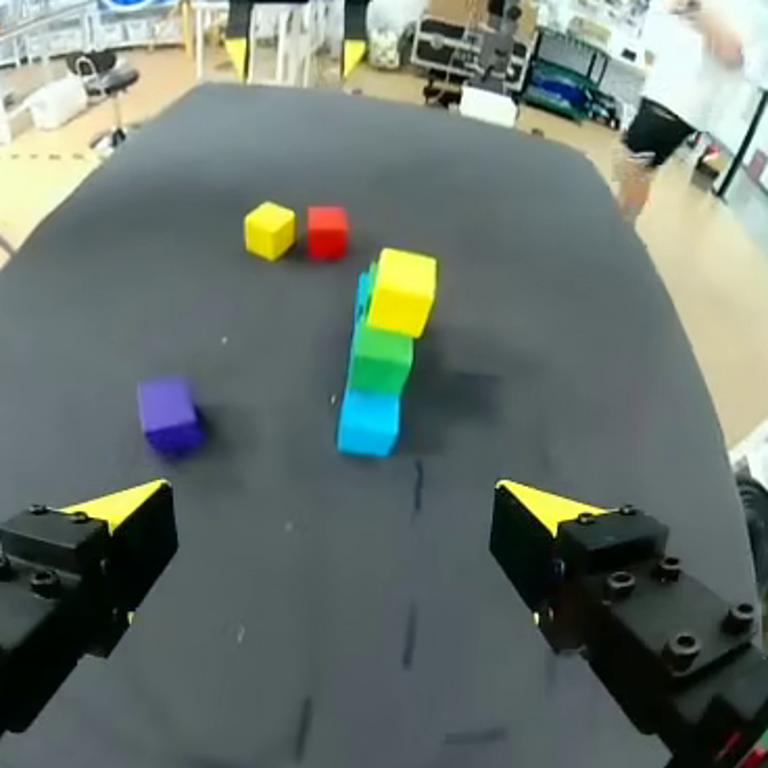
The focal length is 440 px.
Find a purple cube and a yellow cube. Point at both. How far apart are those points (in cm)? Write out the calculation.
Purple cube: pixel (165, 410), depth ~ 22.0 cm
Yellow cube: pixel (408, 276), depth ~ 22.1 cm
Offset in the image plane ~ 14.5 cm
Depth offset = 22.1 - 22.0 = 0.1 cm
Straight-line distance = sqrt(offset in the image plane**2 + depth offset**2) = sqrt(14.5**2 + 0.1**2) = 14.5 cm
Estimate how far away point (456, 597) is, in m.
0.20
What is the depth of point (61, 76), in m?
2.87
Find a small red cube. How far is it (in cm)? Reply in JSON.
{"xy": [328, 224], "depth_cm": 34.5}
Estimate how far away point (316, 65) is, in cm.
308.4
